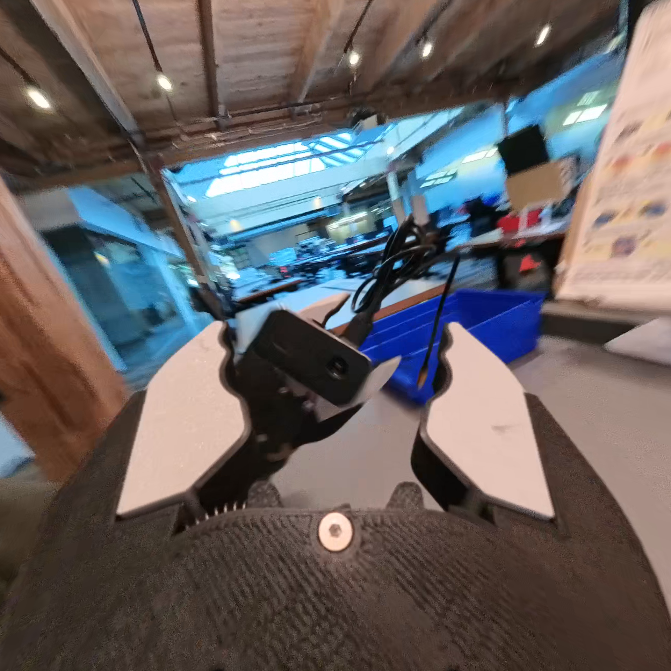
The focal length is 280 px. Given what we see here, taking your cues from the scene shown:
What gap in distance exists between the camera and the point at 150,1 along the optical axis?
2.555m

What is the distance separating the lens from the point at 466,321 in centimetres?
68.7

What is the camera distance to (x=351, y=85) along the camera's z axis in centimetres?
485.7

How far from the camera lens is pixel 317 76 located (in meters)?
4.362

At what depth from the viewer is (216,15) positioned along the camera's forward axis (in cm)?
257.2

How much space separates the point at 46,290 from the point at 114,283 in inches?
203.96

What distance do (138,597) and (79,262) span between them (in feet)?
20.300

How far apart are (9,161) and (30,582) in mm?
5976

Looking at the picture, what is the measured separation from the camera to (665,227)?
35.5cm

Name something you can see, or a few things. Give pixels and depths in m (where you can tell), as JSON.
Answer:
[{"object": "hub", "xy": [312, 359], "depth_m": 0.115}, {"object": "blue bin", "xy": [483, 326], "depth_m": 0.453}, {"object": "thin black lead", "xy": [438, 315]}, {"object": "black usb cable", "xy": [395, 265]}]

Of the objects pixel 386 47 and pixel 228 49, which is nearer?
pixel 228 49

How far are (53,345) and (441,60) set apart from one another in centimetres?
653.2

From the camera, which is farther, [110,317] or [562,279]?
[110,317]

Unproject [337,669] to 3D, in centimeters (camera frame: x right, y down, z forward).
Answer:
(0.0, 4.4, 3.7)

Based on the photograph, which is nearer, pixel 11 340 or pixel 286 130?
pixel 11 340

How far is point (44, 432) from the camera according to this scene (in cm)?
64.2

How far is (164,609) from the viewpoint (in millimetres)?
41

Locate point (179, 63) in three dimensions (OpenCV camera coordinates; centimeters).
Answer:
(-184.1, -320.7, 331.4)
